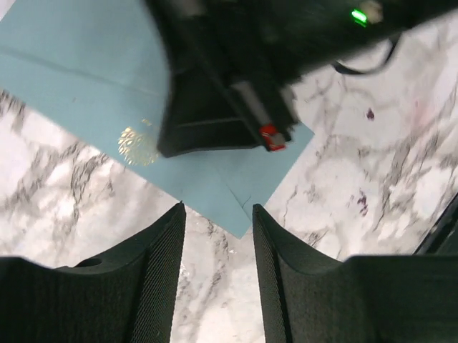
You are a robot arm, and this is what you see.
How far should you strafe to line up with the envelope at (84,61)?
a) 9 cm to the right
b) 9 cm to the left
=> b
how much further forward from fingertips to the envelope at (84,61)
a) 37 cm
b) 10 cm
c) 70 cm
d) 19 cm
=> b
